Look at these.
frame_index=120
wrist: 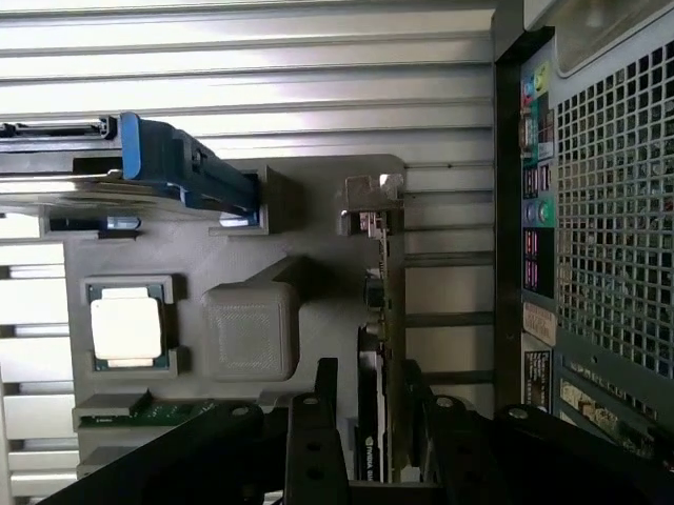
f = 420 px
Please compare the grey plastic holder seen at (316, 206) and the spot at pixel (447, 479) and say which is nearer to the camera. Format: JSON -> {"result": "spot at pixel (447, 479)"}
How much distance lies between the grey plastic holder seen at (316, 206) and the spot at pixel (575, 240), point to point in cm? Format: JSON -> {"result_cm": 14.4}
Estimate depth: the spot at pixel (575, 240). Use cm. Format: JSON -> {"result_cm": 19.4}
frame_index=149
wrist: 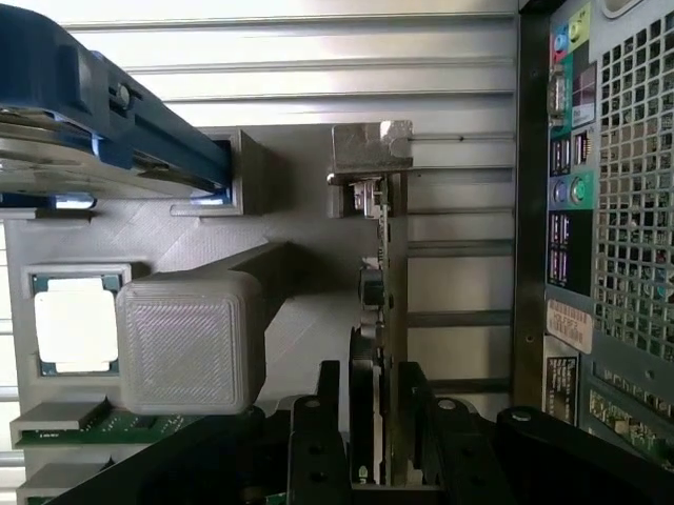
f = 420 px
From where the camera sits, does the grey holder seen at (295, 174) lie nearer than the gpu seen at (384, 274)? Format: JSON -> {"result": false}
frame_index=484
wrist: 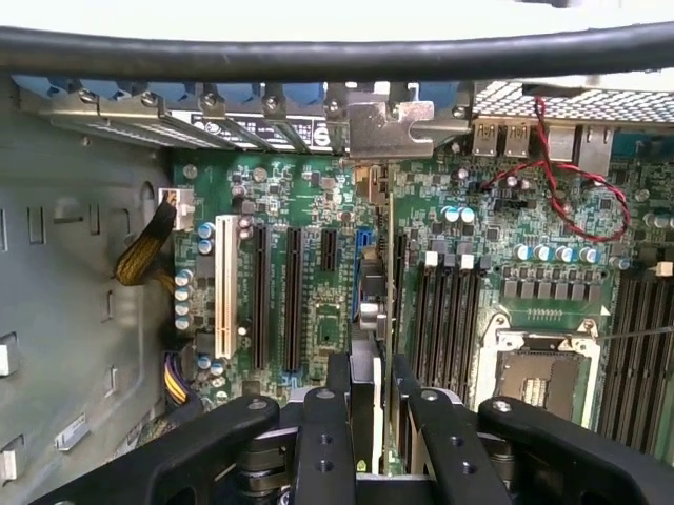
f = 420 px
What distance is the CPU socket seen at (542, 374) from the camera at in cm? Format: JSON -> {"result_cm": 26.0}
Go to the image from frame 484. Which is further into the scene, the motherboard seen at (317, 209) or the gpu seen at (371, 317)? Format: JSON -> {"result": "motherboard"}
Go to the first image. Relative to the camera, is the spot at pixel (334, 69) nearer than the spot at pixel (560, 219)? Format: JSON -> {"result": false}
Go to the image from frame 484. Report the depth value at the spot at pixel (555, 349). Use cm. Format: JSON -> {"result_cm": 25.9}
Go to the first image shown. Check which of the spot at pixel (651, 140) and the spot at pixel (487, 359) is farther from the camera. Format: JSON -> {"result": "spot at pixel (487, 359)"}
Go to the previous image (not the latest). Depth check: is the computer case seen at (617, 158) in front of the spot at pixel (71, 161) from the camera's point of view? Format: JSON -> {"result": false}
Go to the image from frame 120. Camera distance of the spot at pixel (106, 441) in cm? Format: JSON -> {"result_cm": 26.8}
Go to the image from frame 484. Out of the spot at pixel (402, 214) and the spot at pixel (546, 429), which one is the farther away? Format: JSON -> {"result": "spot at pixel (402, 214)"}
